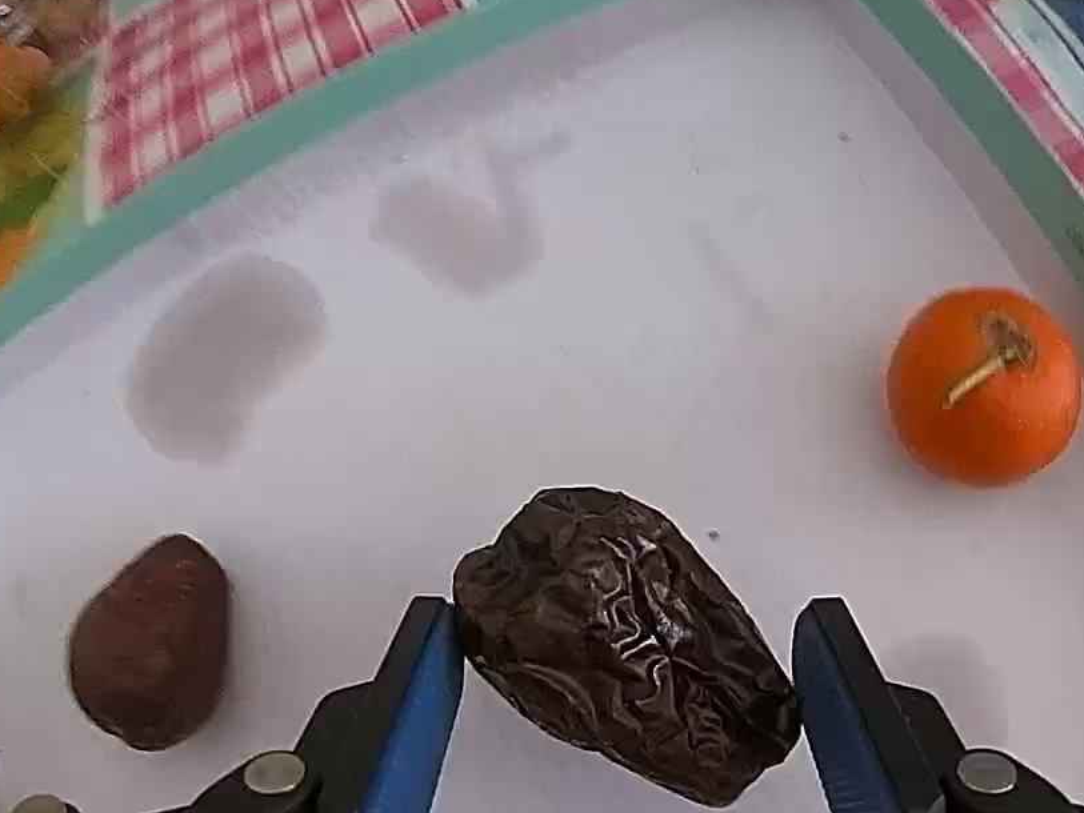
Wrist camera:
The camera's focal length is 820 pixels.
Q1. For someone standing opposite the camera and facing it, is the little orange at pixel (983, 385) to their left or right of the dark wrinkled fruit at pixel (591, 613)?
A) left B) right
A1. A)

Q2. Which side of the frame, right or left, would you cut away to lose the little orange at pixel (983, 385) while keeping the dark wrinkled fruit at pixel (591, 613)?
A) left B) right
A2. B)

